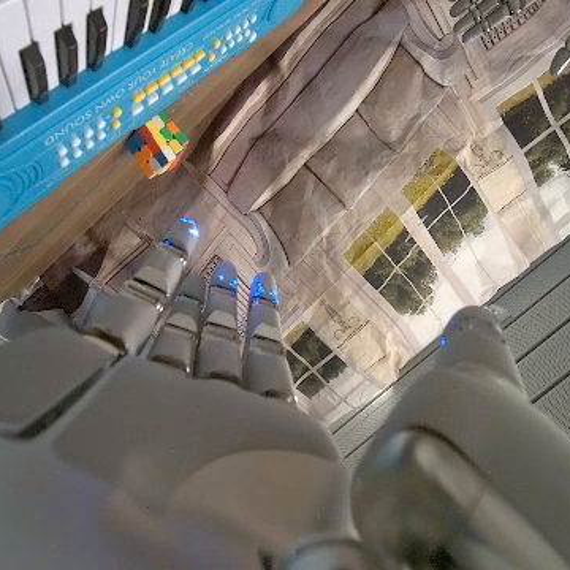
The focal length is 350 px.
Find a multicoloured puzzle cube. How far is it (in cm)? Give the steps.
Position in the image: (157, 143)
Opposite edges: (136, 161), (179, 132)
Size in the image = sqrt((179 - 136)^2 + (161 - 132)^2) = 52 px
Real size ≈ 7.4 cm
Depth = focal length * real size / size in the image = 350 * 7.4 / 52 = 49.8 cm
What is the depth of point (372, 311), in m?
0.899
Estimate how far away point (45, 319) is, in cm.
85.8
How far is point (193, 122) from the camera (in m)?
0.749
